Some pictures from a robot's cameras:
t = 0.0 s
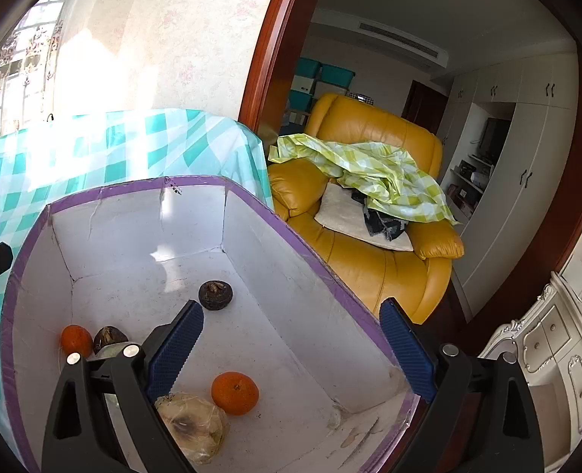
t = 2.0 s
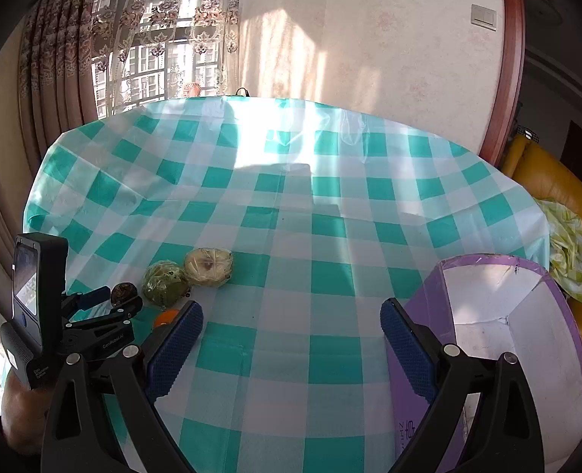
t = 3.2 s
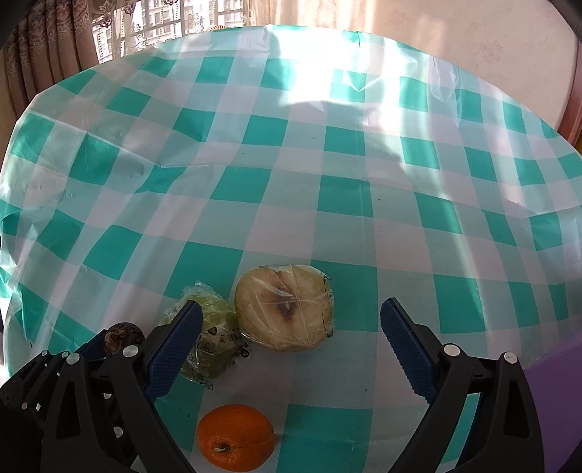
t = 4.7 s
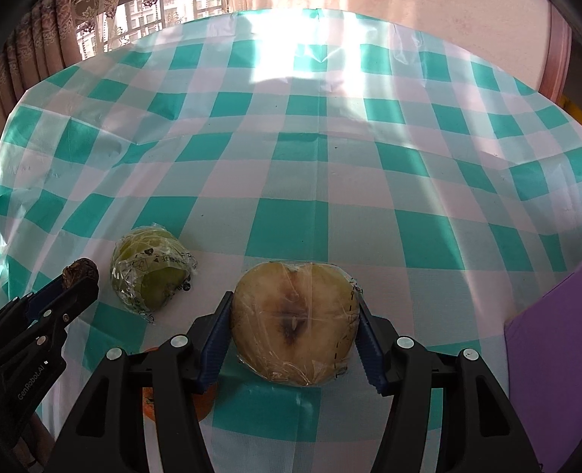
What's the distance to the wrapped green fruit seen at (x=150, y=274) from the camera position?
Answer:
4.4 inches
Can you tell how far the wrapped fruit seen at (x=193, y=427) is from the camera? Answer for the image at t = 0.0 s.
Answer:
4.6 inches
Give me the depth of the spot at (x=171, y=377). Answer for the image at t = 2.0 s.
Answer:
2.7 inches
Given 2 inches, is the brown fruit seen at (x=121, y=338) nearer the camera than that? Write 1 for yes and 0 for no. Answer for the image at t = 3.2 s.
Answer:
0
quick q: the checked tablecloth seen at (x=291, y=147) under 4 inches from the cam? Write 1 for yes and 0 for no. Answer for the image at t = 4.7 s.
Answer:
0
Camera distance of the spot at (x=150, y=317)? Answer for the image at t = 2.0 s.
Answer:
8.8 inches
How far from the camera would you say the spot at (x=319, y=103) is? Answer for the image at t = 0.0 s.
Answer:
48.9 inches
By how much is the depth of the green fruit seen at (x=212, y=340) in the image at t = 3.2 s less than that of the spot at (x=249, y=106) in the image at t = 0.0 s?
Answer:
20.3 inches
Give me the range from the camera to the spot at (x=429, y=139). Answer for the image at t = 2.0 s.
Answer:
17.5 inches
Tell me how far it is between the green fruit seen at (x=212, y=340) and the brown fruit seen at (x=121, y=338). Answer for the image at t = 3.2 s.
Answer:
2.9 inches
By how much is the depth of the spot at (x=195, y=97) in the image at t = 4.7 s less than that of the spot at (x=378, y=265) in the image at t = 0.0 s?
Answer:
19.5 inches
